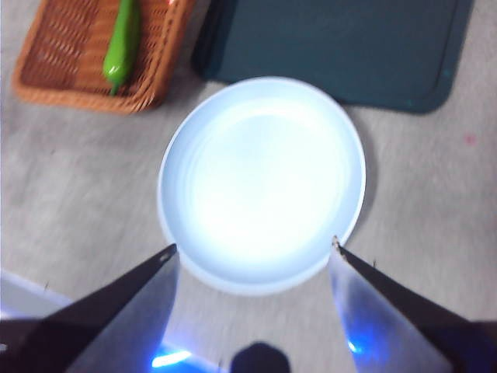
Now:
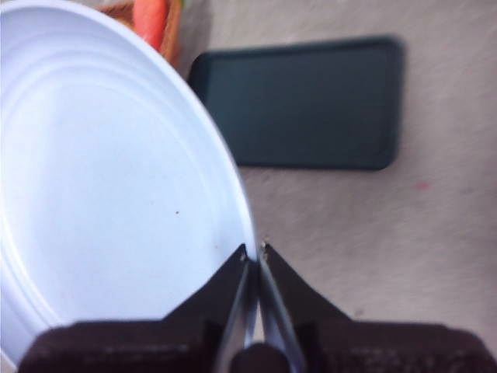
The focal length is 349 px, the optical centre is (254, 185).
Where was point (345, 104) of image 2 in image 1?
[398, 34]
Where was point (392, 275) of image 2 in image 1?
[415, 231]
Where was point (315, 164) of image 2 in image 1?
[351, 99]
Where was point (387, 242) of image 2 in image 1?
[416, 195]
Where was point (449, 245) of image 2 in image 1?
[484, 208]
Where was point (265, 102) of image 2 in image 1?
[304, 21]
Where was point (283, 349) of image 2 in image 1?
on the gripper
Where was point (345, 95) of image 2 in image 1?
[400, 23]
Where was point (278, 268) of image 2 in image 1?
on the gripper
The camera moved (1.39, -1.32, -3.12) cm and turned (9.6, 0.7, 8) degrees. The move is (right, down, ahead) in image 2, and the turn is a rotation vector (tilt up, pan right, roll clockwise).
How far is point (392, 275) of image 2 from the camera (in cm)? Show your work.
Match in image 1: (415, 231)
Lens distortion: small
With the camera's turn undone = (415, 231) rotated by (-9.6, -0.7, -8) degrees = (424, 268)
Disparity in x = 424 - 392 = 32 px
Pixels from centre = 424 - 254 = 170 px
Depth = (focal length * move right - pixels from centre * move ahead) / disparity = (349 * 1.39 - 170 * (-3.12)) / 32 = (485.11 - (-530.4)) / 32 = 1015.51 / 32 = 31.7 cm
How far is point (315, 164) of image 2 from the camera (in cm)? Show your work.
Match in image 1: (351, 99)
Lens distortion: small
With the camera's turn undone = (351, 99) rotated by (-9.6, -0.7, -8) degrees = (335, 147)
Disparity in x = 335 - 315 = 20 px
Pixels from centre = 335 - 254 = 81 px
Depth = (focal length * move right - pixels from centre * move ahead) / disparity = (349 * 1.39 - 81 * (-3.12)) / 20 = (485.11 - (-252.72)) / 20 = 737.83 / 20 = 36.9 cm
